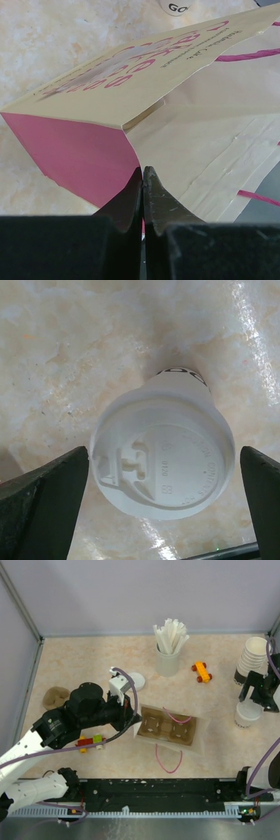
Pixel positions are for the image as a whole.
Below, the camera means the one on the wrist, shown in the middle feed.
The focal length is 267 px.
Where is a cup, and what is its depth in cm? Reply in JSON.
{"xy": [162, 452], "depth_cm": 15.0}
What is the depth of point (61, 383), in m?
0.268
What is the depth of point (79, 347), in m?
0.251
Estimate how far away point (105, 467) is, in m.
0.154
